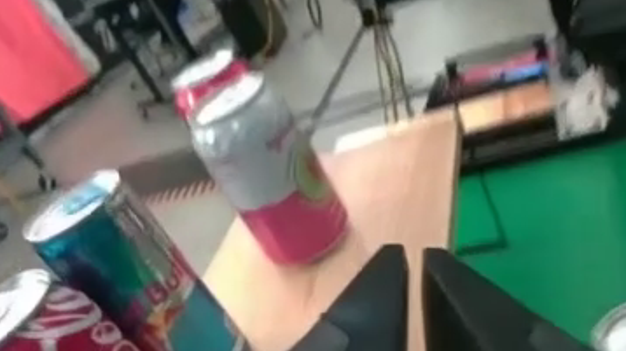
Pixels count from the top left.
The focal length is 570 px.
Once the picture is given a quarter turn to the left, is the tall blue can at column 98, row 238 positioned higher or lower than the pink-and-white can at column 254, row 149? lower
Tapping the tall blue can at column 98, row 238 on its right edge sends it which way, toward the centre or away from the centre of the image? away from the centre
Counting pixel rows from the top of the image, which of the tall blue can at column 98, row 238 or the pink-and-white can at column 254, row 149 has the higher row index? the tall blue can
